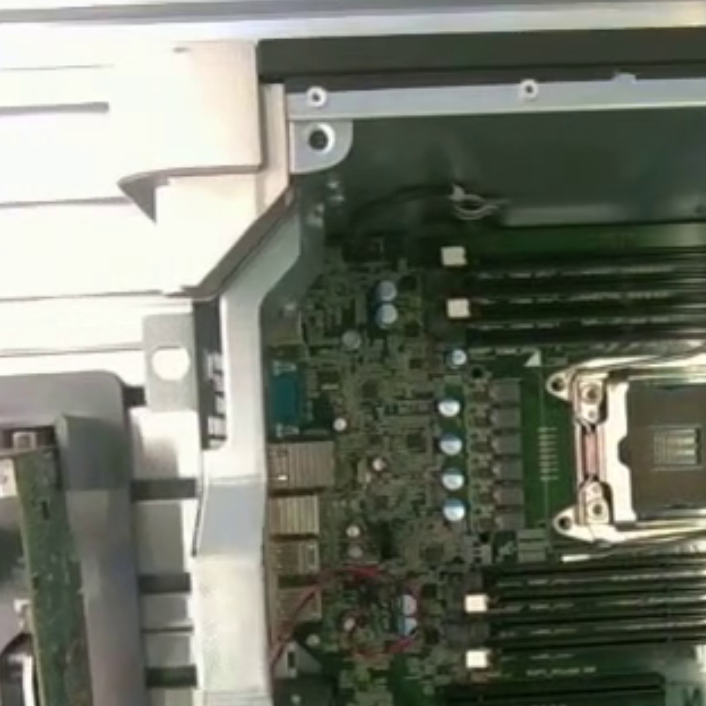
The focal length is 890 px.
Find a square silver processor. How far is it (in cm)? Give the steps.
Position in the image: (677, 449)
Endpoints: (671, 355), (677, 538)
Size in the image = √((677 - 671)² + (538 - 355)²) = 183 px
Physical size ≈ 7.5 cm
Distance from the camera = focal length · physical size / size in the image = 890 · 7.5 / 183 = 36.5 cm
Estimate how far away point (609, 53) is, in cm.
21.1
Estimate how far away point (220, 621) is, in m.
0.210
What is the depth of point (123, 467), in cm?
37.2
